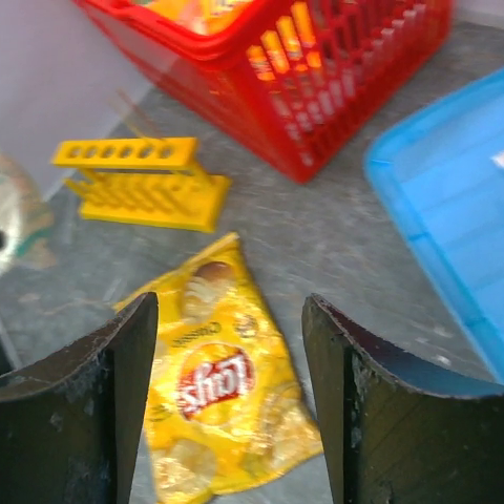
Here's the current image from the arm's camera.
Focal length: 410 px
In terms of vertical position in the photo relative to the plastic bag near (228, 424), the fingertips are further up.
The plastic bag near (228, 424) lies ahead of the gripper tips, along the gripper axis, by 43 mm.
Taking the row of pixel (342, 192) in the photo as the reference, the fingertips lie below it.
